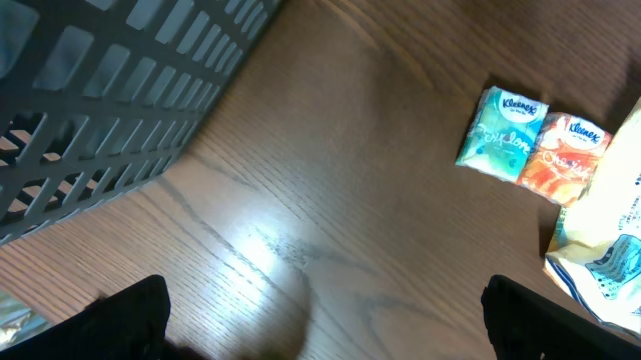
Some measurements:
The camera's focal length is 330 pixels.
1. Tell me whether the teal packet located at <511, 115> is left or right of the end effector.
Right
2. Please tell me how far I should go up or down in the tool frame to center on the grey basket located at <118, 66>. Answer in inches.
Up: 2.1 in
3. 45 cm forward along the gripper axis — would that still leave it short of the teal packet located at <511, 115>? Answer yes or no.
No
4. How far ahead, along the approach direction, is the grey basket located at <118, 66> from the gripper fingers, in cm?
8.9 cm
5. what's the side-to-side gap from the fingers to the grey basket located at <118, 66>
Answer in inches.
Left: 3.7 in
